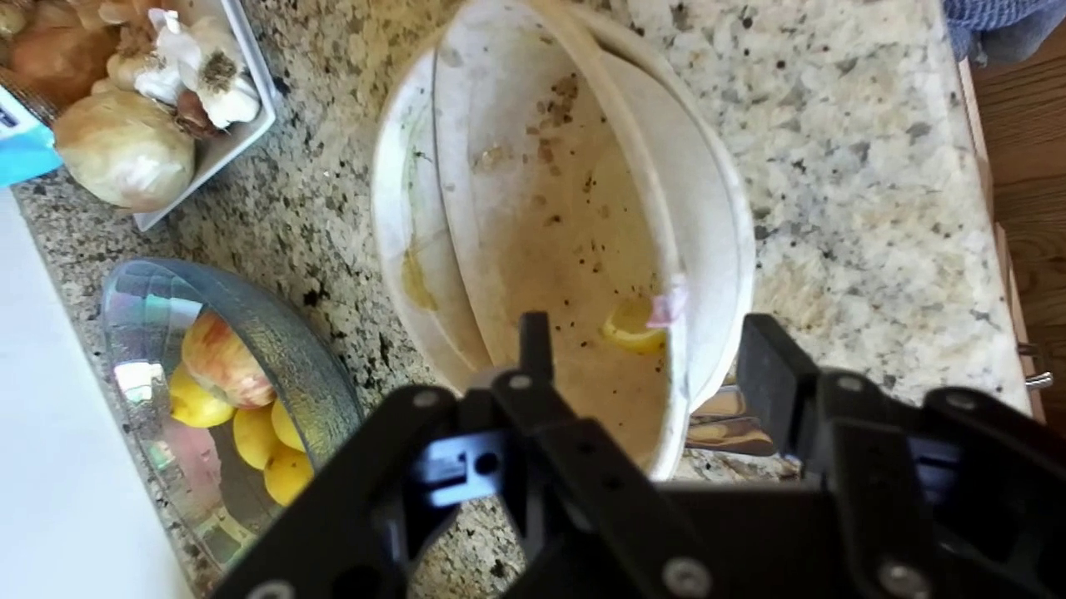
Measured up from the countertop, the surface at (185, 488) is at 94 millimeters.
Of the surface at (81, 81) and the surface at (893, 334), the surface at (893, 334) is lower.
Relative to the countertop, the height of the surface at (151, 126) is 59 millimeters.
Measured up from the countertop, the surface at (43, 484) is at 168 millimeters.
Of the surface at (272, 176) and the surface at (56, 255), the surface at (272, 176) is lower.
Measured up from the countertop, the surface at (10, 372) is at 157 millimeters.
